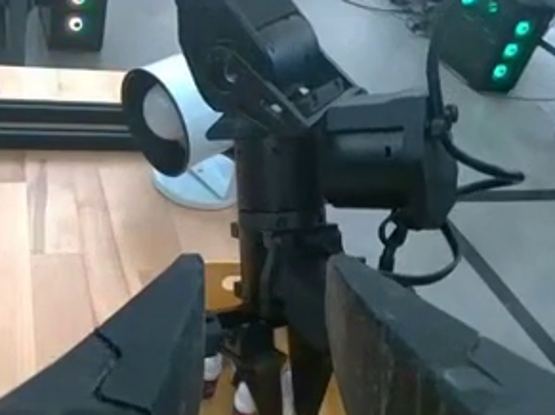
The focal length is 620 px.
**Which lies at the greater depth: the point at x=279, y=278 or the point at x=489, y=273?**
point at x=489, y=273

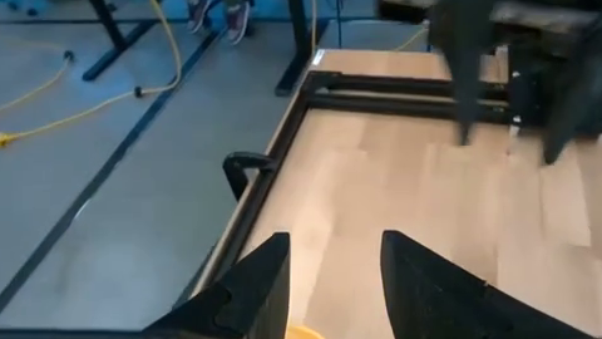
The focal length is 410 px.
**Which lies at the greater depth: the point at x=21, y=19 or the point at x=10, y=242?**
point at x=21, y=19

